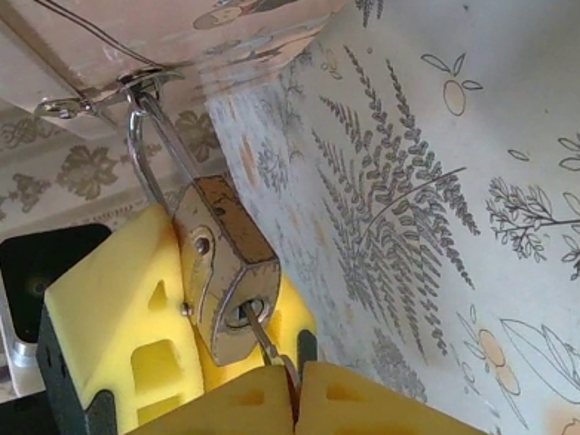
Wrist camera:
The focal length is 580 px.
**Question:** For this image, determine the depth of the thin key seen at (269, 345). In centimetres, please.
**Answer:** 12.4

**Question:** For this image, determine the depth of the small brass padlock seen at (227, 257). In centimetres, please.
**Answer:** 10.7

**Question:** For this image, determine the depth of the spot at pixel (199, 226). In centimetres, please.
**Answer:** 11.4

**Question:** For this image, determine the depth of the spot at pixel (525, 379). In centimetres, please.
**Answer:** 13.8

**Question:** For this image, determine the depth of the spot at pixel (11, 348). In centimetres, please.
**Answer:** 19.6

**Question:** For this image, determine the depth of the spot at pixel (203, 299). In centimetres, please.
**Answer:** 11.4

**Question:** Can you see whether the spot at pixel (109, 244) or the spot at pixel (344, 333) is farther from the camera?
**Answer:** spot at pixel (344, 333)

